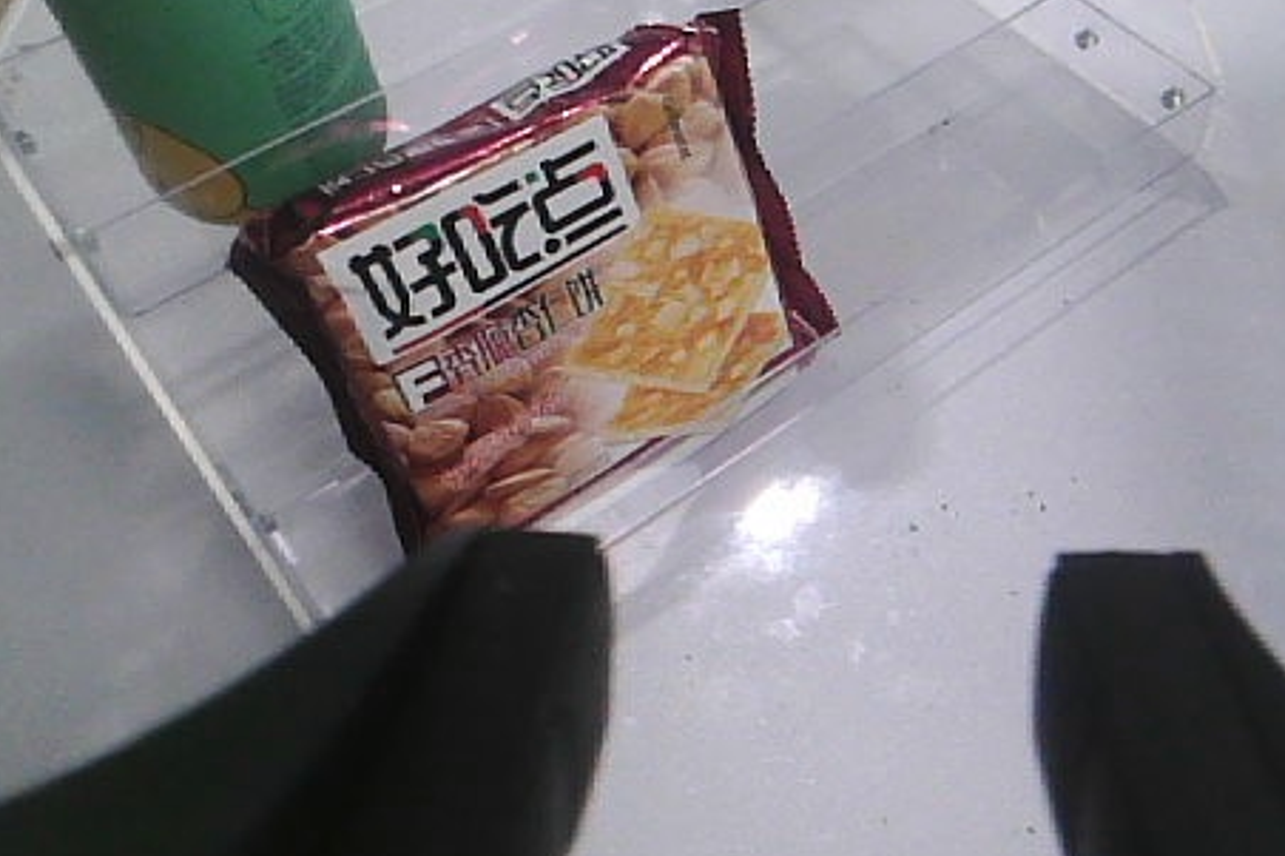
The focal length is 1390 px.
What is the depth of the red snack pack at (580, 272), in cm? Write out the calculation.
True size ≈ 13.2 cm
Opposite edges: (334, 400), (769, 176)
Size in pixels = √((769 − 334)² + (400 − 176)²) = 489 px
Depth = focal length × true size ÷ size in pixels = 1390 × 13.2 ÷ 489 = 37.5 cm
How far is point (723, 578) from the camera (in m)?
0.412
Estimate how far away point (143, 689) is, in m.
0.394
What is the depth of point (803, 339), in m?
0.438
